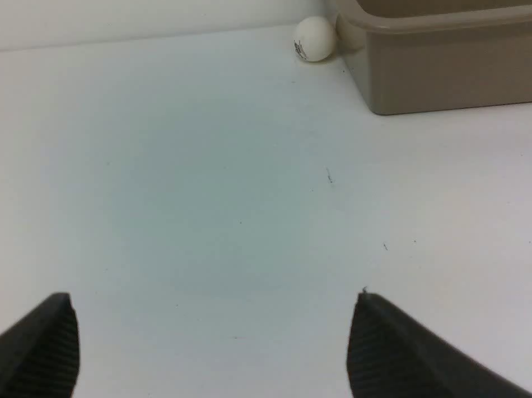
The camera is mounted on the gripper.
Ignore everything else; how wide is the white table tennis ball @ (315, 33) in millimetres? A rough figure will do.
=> 37 mm
